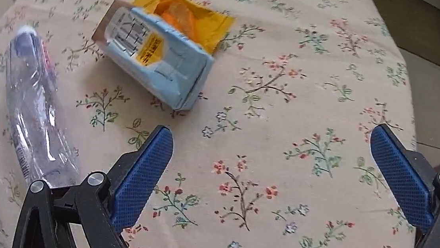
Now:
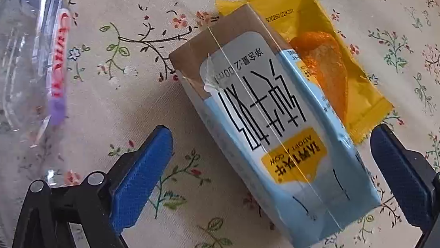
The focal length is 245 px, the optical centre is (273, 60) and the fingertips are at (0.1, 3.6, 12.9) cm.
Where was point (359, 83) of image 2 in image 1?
[209, 17]
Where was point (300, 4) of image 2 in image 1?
out of view
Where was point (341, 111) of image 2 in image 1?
[188, 31]
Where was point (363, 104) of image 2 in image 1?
[215, 26]
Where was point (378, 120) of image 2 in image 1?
[227, 31]
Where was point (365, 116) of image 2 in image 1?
[217, 31]
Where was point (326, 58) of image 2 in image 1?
[175, 10]
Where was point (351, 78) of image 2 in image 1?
[203, 16]
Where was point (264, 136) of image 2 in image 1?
[134, 47]
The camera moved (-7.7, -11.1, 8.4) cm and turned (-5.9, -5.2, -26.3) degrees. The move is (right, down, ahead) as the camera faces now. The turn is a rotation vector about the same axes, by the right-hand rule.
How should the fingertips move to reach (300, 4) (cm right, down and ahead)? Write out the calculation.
Same point in image 1: out of view, so can't triangulate
Estimated depth ≈ 17.2 cm
Right of the camera = (x - centre x) * depth / focal length = (300 - 273) * 17.2 / 245 = 1.9 cm
Down from the camera = (y - centre y) * depth / focal length = (4 - 60) * 17.2 / 245 = -3.9 cm
From the fingertips = (right, down, depth) - fingertips = (1.9, -3.9, 17.2) - (0.1, 3.6, 12.9) = (1.8, -7.5, 4.3) cm
Between the fingers? no
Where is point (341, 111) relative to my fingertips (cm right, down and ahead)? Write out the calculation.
Same point in image 1: (188, 31)
Lens distortion: small
Without the rotation = (188, 31) rotated by (5.9, 5.2, 26.3) degrees = (237, -23)
Shift in y = -23 - 111 = -134 px
Pixels from centre = -23 - 60 = -83 px
Depth = (focal length * move down - pixels from centre * move ahead) / shift = (245 * (-11.1) - (-83) * 8.4) / (-134) = (-2719.5 - (-697.2)) / (-134) = -2022.3 / (-134) = 15.1 cm
Right of the camera ≈ 4.4 cm
Down from the camera ≈ 3.3 cm
From the fingertips = (right, down, depth) - fingertips = (4.4, 3.3, 15.1) - (0.1, 3.6, 12.9) = (4.3, -0.3, 2.2) cm
Between the fingers? no
